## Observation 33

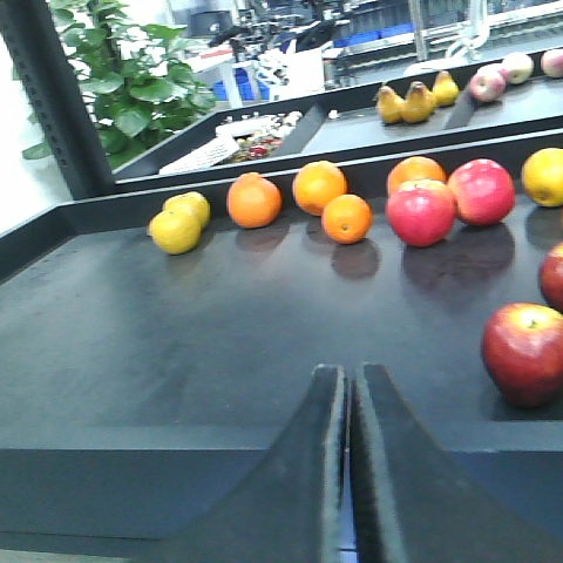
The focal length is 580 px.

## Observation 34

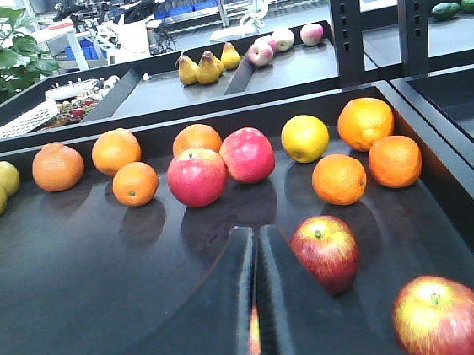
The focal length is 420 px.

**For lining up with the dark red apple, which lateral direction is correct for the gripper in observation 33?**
Right

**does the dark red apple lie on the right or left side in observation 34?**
Right

